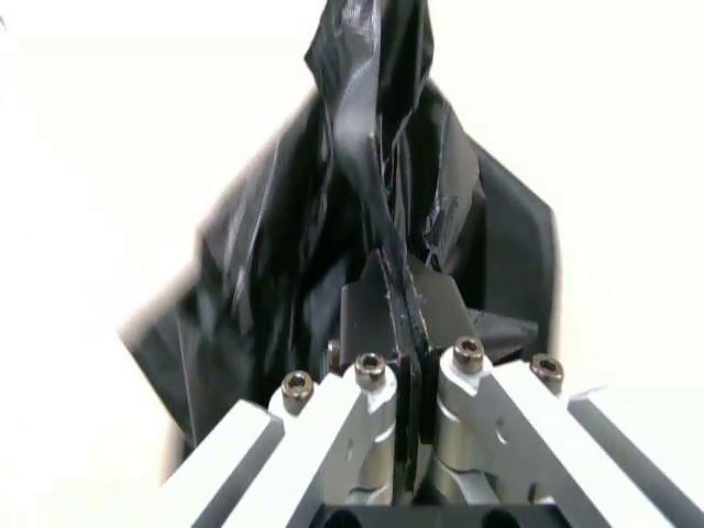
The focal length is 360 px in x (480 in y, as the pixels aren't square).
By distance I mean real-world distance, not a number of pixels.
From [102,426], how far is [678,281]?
552mm

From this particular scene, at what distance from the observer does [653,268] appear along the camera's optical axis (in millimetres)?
250

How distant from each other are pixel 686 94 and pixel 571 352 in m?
0.16

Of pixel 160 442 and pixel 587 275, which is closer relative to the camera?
pixel 587 275

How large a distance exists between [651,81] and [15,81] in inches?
28.76

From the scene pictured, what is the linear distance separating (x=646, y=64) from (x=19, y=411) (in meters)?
0.72

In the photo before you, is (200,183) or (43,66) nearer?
(200,183)

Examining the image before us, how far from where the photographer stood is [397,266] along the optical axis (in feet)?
0.40

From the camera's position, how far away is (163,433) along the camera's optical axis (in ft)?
1.23

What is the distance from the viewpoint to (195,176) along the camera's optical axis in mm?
387

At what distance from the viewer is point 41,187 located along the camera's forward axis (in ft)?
1.53

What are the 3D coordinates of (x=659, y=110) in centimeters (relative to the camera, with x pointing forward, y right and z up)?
(25.6, 22.3, 8.5)

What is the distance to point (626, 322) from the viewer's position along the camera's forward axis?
0.830 feet

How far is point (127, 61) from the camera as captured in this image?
0.43 m

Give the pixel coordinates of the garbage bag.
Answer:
[369, 166]

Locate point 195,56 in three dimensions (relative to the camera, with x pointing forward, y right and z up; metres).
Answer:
(0.397, -0.174, 0.177)

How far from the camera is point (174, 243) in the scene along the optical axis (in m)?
0.39

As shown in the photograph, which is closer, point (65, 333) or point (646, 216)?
point (646, 216)
